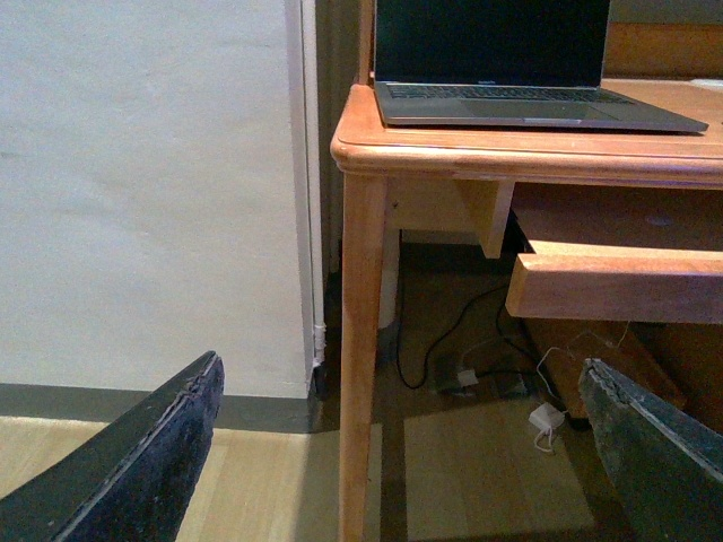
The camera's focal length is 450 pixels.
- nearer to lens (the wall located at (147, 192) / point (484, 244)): Point (484, 244).
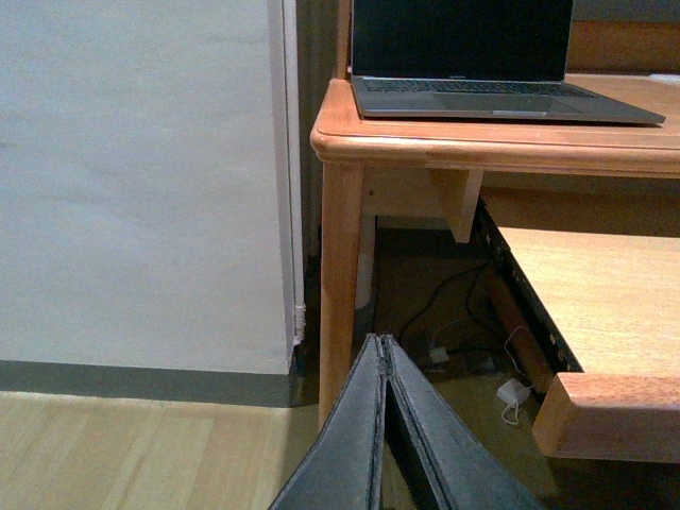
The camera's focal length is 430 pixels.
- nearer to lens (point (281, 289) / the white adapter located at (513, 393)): Point (281, 289).
